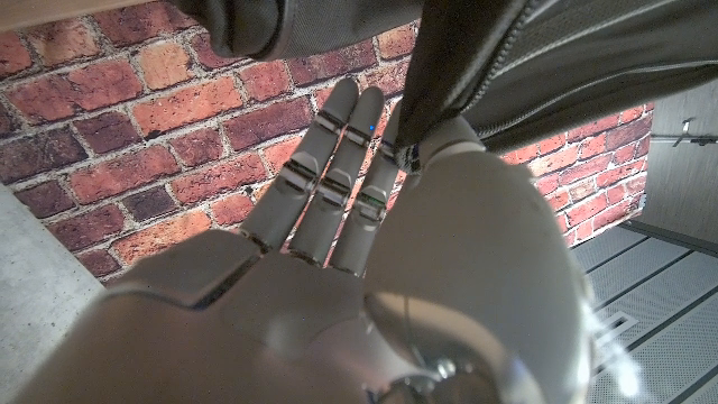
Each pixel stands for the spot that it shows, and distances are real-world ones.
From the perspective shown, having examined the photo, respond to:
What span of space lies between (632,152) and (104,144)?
141.4 centimetres

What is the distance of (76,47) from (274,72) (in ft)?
1.030

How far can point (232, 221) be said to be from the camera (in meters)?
0.580

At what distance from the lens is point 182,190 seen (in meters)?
0.532

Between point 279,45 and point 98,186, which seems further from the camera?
point 98,186

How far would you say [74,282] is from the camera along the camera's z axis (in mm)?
532

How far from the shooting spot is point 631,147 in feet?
2.651

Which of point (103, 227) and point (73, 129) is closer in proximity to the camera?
point (73, 129)

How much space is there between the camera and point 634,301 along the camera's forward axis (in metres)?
1.321

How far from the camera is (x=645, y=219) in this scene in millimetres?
1725

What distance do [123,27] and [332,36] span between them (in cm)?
50.1

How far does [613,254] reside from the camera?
1.610 meters

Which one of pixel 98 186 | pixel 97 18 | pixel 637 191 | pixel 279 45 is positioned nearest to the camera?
pixel 279 45

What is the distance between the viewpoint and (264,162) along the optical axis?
55.4 centimetres

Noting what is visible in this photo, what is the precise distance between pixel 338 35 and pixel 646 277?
6.848 feet

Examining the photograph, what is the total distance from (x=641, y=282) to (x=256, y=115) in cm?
205.9

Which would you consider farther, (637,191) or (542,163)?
(637,191)

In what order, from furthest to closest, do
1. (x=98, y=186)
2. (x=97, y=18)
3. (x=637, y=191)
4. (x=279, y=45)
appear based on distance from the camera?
(x=637, y=191) > (x=98, y=186) > (x=97, y=18) > (x=279, y=45)

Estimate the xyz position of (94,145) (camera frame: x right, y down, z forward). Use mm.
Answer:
(-505, -114, 467)

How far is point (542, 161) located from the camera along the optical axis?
2.424 feet

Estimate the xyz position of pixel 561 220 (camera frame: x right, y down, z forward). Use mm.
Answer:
(660, 29, 830)

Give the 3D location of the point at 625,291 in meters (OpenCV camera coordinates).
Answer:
(1.451, 0.411, 1.380)

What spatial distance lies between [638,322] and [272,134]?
1821 millimetres
